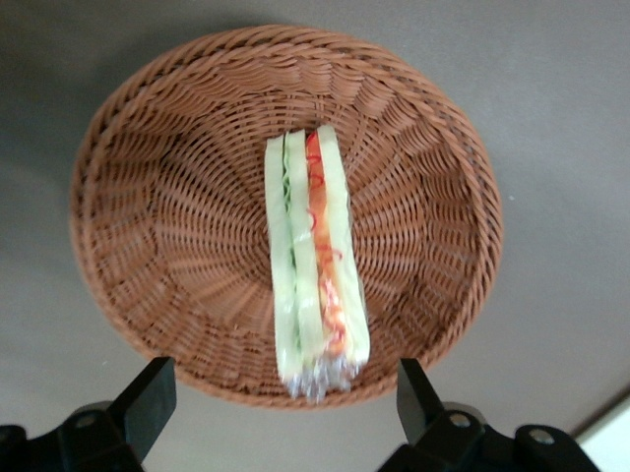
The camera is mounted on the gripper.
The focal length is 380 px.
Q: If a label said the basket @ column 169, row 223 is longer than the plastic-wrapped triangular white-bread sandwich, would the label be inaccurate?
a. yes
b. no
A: b
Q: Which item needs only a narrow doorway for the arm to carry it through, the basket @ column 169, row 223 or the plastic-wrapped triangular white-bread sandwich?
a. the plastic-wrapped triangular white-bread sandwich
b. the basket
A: a
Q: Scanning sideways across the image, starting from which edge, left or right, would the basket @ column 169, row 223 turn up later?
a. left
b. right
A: b
